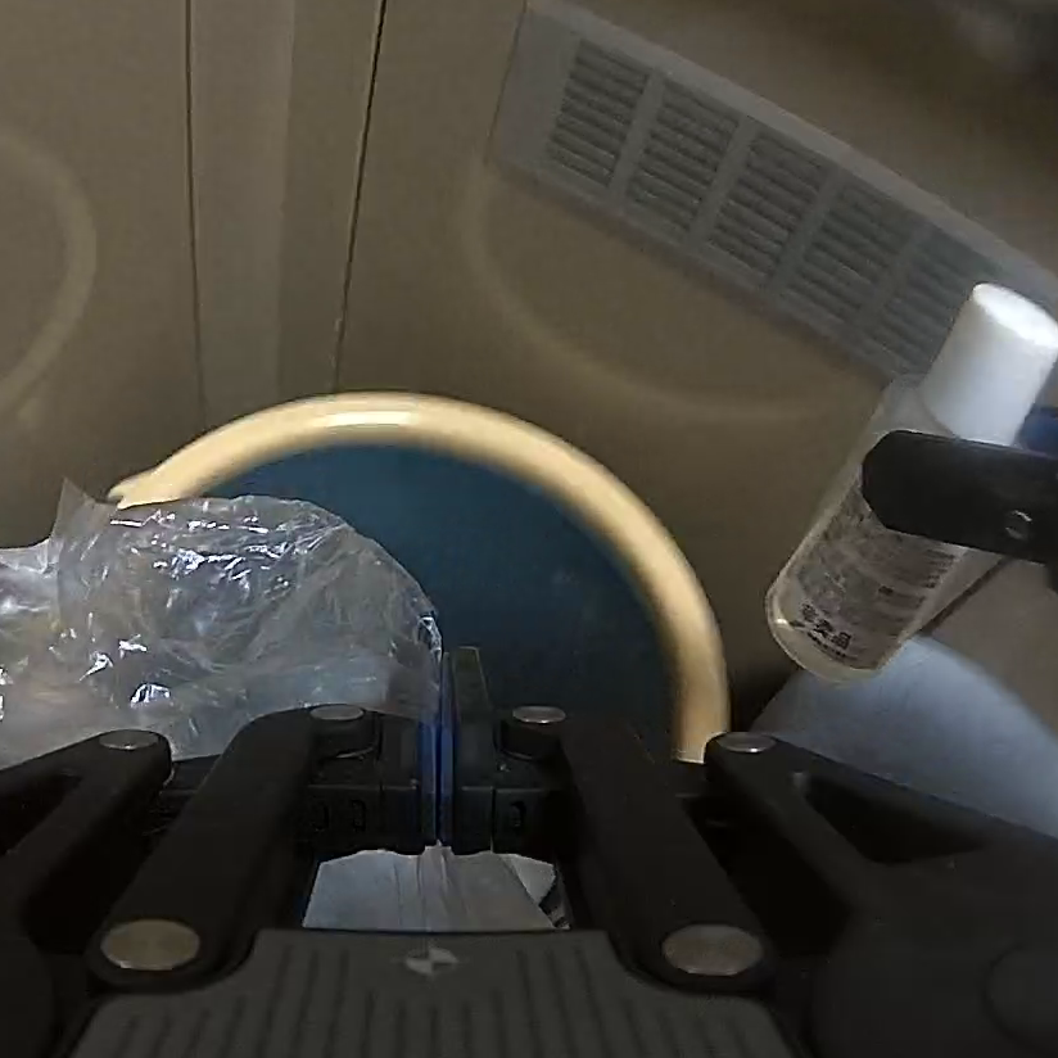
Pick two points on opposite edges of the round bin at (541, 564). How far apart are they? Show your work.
True size: about 24.7 cm
Edge pixels: (243, 418), (724, 677)
Size in pixels = sqrt((724 - 243)^2 + (677 - 418)^2) = 546 px
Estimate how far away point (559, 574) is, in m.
0.482
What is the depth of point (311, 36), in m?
0.405
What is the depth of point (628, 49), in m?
0.336
